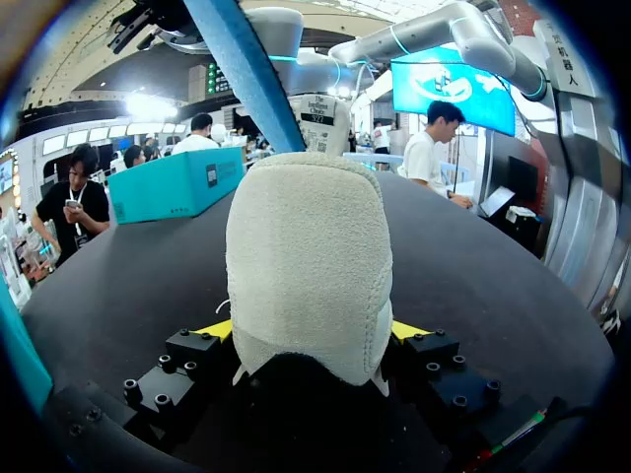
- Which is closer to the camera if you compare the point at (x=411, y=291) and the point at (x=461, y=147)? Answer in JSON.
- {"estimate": "point at (x=411, y=291)"}
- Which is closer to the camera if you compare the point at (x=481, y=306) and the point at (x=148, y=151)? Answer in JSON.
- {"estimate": "point at (x=481, y=306)"}
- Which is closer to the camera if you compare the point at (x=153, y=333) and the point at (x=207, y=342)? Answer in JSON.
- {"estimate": "point at (x=207, y=342)"}
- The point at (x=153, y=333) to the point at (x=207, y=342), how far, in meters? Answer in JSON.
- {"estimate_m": 0.113}
